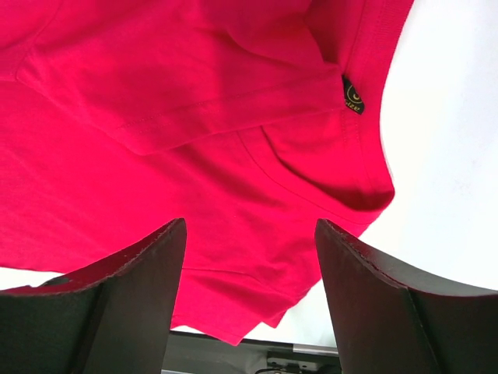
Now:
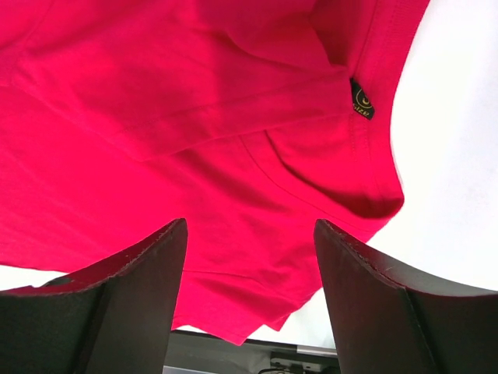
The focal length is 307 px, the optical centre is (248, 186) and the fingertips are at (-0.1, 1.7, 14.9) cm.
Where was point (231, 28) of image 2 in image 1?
[232, 27]
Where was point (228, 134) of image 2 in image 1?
[227, 129]
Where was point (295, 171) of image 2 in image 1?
[290, 166]
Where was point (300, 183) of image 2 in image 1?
[295, 178]
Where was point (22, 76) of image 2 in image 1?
[28, 72]
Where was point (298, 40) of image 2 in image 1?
[291, 38]
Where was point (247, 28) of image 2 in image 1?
[247, 27]
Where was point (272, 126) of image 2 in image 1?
[269, 122]
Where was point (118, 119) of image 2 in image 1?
[121, 114]
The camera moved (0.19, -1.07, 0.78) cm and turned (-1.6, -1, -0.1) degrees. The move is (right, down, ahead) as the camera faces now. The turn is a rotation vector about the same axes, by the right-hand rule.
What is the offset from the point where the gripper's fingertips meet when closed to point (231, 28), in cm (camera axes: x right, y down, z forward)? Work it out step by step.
Match in image 1: (232, 27)
Lens distortion: small
Without the rotation = (232, 27) rotated by (1.6, 1, 0.1) degrees = (237, 16)
Disparity in y = 16 - 28 = -12 px
Pixels from centre = 16 - 186 = -170 px
Depth = (focal length · move down - pixels from centre · move ahead) / disparity = (307 · (-1.07) - (-170) · 0.78) / (-12) = (-328.49 - (-132.6)) / (-12) = -195.89 / (-12) = 16.3 cm
Right of the camera = (x - centre x) · depth / focal length = (231 - 248) · 16.3 / 307 = -0.9 cm
Down from the camera = (y - centre y) · depth / focal length = (28 - 186) · 16.3 / 307 = -8.4 cm
From the fingertips = (right, down, depth) - fingertips = (-0.9, -8.4, 16.3) - (-0.1, 1.7, 14.9) = (-0.8, -10.1, 1.4) cm
Between the fingers? no
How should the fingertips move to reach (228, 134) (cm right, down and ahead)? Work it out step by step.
Match in image 1: (227, 129)
Lens distortion: small
Without the rotation = (227, 129) rotated by (1.6, 1, 0.1) degrees = (232, 120)
Disparity in y = 120 - 134 = -14 px
Pixels from centre = 120 - 186 = -66 px
Depth = (focal length · move down - pixels from centre · move ahead) / disparity = (307 · (-1.07) - (-66) · 0.78) / (-14) = (-328.49 - (-51.48)) / (-14) = -277.01 / (-14) = 19.8 cm
Right of the camera = (x - centre x) · depth / focal length = (228 - 248) · 19.8 / 307 = -1.3 cm
Down from the camera = (y - centre y) · depth / focal length = (134 - 186) · 19.8 / 307 = -3.4 cm
From the fingertips = (right, down, depth) - fingertips = (-1.3, -3.4, 19.8) - (-0.1, 1.7, 14.9) = (-1.2, -5.1, 4.9) cm
Between the fingers? no
